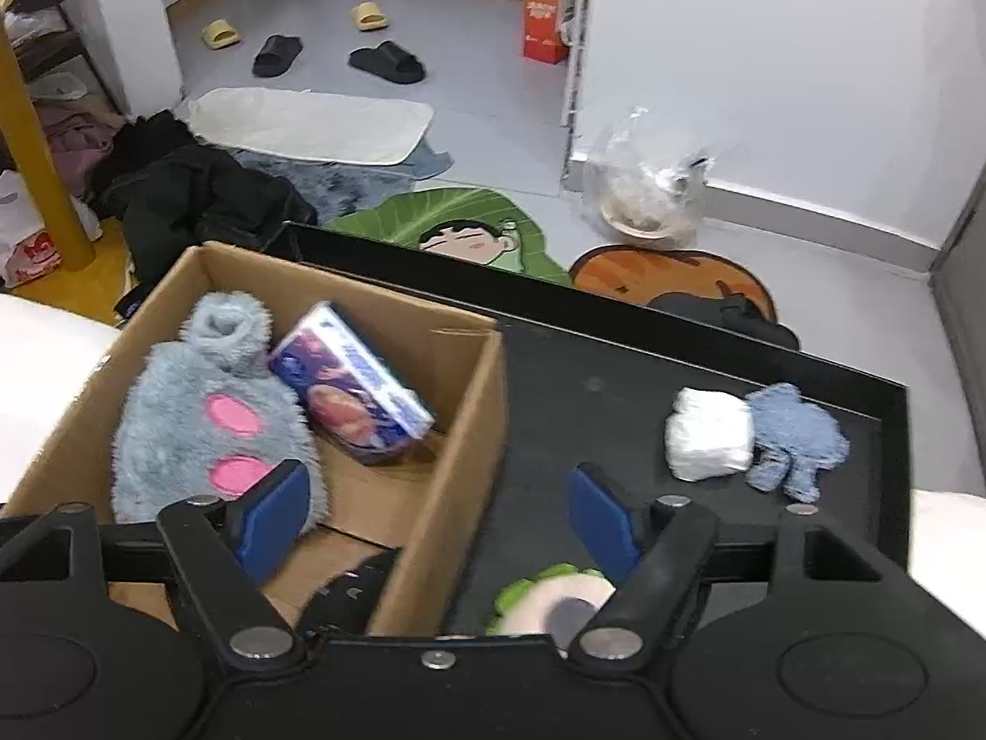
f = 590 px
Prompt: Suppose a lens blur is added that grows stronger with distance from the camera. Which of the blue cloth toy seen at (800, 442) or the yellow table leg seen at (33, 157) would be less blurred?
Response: The blue cloth toy

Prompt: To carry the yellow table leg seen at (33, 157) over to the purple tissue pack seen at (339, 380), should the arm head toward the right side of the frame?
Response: Yes

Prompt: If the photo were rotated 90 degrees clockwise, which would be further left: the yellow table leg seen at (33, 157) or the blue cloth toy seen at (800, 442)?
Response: The blue cloth toy

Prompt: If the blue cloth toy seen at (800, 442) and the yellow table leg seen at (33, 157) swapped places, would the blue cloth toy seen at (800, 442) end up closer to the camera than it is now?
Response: No

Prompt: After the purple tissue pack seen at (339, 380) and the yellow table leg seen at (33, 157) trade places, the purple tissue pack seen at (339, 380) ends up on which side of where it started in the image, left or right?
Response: Left

